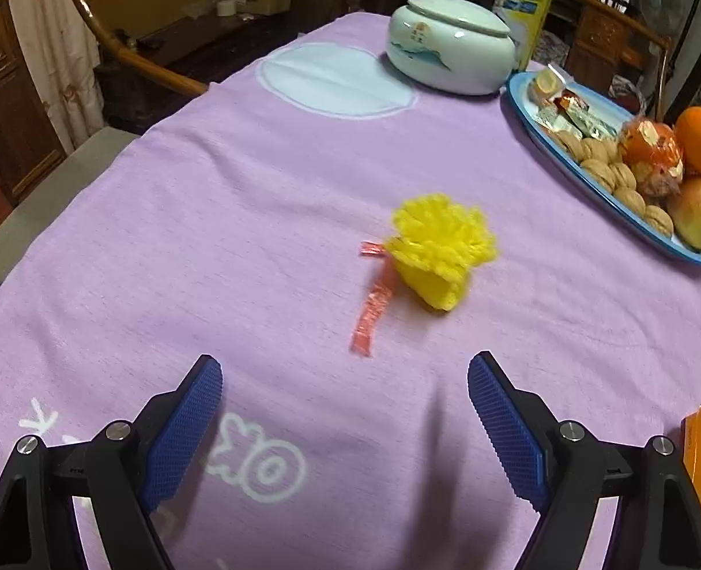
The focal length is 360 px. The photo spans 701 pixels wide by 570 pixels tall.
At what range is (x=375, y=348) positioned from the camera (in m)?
0.15

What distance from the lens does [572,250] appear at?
0.671ft

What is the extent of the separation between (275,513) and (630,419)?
18.5cm

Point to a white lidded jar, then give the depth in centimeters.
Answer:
(449, 44), 25.7 centimeters

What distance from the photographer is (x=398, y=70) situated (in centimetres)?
31.7

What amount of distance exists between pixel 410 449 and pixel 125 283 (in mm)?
151

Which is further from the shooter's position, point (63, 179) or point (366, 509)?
point (63, 179)

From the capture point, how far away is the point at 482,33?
0.841 ft

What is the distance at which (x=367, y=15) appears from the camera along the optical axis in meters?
0.44

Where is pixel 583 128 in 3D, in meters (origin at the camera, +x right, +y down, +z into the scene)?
(0.239, -0.155, 0.280)

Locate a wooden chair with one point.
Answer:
(17, 125)

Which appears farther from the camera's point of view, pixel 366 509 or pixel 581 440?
pixel 366 509

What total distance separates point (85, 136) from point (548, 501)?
1.79 metres

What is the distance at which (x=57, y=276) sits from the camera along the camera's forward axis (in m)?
0.14

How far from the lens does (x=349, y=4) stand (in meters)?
1.38

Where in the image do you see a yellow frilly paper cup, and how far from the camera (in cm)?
[438, 252], 13.8 cm

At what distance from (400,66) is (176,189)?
251 millimetres

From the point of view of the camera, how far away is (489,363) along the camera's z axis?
0.348 feet

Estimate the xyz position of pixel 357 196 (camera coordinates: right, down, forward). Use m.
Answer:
(0.004, -0.052, 0.204)

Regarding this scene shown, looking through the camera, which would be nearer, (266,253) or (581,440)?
(581,440)

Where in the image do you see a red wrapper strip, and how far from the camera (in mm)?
(372, 307), 165 mm
